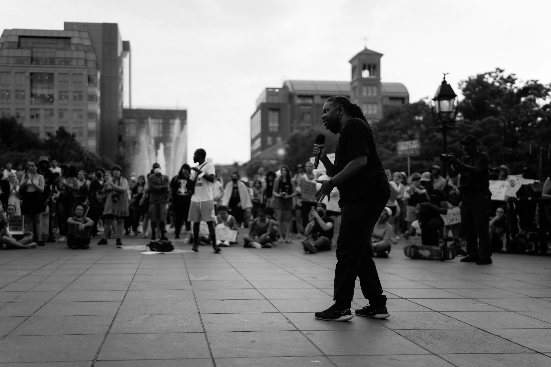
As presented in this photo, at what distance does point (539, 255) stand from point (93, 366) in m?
10.9

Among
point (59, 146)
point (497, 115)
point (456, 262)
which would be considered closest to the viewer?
point (456, 262)

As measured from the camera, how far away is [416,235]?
13.4 meters

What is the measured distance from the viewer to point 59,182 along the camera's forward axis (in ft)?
53.7

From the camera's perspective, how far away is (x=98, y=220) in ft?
63.0

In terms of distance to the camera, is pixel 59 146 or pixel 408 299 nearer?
pixel 408 299

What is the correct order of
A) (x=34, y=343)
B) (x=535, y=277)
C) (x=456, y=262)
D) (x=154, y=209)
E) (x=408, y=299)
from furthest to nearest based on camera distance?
(x=154, y=209)
(x=456, y=262)
(x=535, y=277)
(x=408, y=299)
(x=34, y=343)

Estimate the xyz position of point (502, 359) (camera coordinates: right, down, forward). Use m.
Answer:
(1.45, 1.13, 4.04)

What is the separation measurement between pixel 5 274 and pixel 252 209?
12758mm

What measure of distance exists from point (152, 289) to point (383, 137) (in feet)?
204

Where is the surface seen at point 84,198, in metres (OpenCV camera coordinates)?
(-4.83, 0.39, 15.95)

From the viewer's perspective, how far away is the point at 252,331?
190 inches

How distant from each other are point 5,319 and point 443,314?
3.77 meters

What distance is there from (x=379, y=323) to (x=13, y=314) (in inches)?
124

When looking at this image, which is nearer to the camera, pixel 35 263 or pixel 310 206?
pixel 35 263

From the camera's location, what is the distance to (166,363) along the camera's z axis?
3875 mm

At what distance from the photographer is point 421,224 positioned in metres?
12.1

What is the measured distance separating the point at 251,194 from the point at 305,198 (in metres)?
5.81

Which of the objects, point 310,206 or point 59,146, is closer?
point 310,206

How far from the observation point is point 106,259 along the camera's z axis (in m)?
10.8

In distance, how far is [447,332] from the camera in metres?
4.84

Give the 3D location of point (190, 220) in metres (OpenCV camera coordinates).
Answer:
(-1.67, 0.73, 12.34)

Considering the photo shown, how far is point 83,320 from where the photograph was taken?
521 cm
